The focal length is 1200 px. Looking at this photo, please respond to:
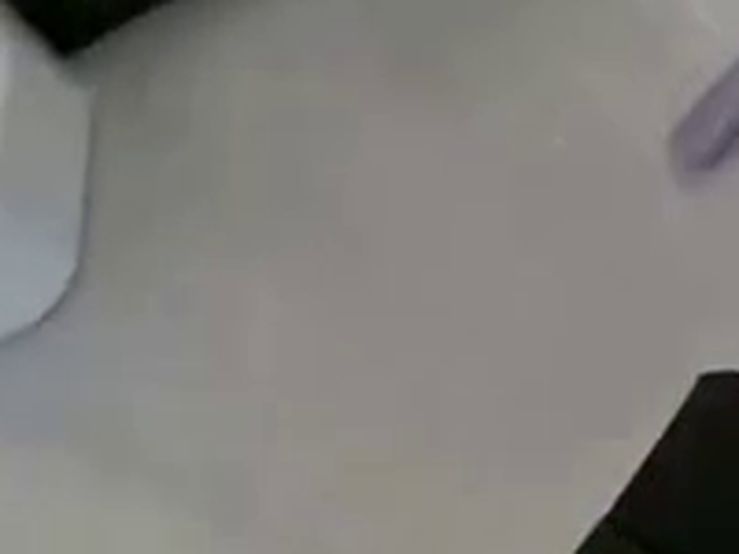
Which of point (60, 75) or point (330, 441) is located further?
point (60, 75)

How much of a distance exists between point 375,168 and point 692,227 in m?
0.130

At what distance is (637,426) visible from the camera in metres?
0.329

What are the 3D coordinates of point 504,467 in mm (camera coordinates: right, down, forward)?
(39, 55, 347)

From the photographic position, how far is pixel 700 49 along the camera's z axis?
1.252 feet

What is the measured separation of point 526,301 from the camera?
37.2cm

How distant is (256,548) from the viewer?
383 mm

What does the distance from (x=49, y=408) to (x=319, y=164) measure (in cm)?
12.9

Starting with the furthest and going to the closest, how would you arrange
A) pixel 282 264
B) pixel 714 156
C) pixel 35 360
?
1. pixel 35 360
2. pixel 282 264
3. pixel 714 156

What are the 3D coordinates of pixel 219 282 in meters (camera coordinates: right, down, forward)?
(-0.050, 0.002, 0.451)

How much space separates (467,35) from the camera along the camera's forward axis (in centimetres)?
44.6

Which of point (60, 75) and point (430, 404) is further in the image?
point (60, 75)

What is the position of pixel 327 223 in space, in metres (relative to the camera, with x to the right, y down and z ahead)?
(-0.013, -0.019, 0.437)

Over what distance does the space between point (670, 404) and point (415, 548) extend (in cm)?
8.4

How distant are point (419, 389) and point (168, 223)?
149 millimetres

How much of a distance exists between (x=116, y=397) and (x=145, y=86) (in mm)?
150

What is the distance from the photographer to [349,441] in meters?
0.383

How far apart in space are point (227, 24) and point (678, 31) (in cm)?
21.4

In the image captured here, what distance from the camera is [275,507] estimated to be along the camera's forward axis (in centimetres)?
38.8

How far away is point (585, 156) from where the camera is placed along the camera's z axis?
1.269ft

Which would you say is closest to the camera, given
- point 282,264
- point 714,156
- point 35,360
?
point 714,156

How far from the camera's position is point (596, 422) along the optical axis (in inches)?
13.27

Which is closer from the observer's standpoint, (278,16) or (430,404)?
(430,404)
